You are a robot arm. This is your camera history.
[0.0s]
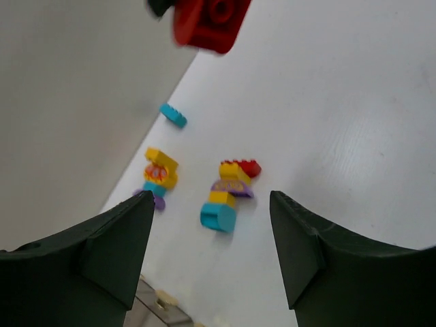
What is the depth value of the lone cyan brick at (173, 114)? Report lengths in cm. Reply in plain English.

Approximately 55.9 centimetres.

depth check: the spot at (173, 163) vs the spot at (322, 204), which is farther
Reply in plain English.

I'd go with the spot at (173, 163).

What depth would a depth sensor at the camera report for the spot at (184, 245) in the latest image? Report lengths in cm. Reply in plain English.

The depth is 46.5 centimetres.

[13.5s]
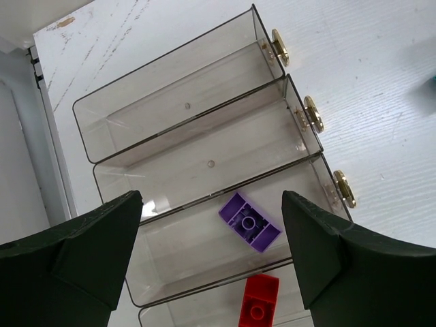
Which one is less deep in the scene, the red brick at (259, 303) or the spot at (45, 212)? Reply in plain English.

The red brick at (259, 303) is nearer the lens.

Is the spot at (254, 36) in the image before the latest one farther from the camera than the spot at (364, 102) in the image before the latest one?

Yes.

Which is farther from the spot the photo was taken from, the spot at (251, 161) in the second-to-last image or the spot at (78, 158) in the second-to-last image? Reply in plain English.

The spot at (78, 158) in the second-to-last image is further.

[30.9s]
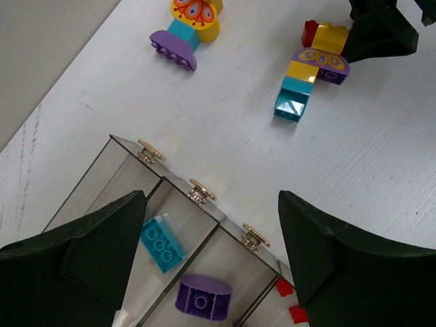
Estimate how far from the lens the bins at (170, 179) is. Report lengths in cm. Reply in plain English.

The bins at (170, 179) sits about 29.1 centimetres away.

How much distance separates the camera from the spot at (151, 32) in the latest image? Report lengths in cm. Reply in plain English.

Roughly 37.1 centimetres.

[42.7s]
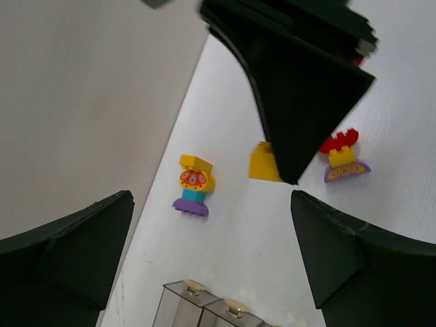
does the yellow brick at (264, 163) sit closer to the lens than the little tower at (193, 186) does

Yes.

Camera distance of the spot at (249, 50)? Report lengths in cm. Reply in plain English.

It's roughly 14.4 centimetres from the lens.

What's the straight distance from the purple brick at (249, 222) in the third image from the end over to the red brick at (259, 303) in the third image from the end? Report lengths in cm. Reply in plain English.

Around 7.9 centimetres, point to point.

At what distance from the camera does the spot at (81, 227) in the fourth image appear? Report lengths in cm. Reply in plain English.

Maybe 9.8 centimetres.

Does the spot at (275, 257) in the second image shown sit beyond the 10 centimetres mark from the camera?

Yes.

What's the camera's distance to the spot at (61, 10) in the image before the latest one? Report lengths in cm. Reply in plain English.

Depth: 34.2 centimetres.

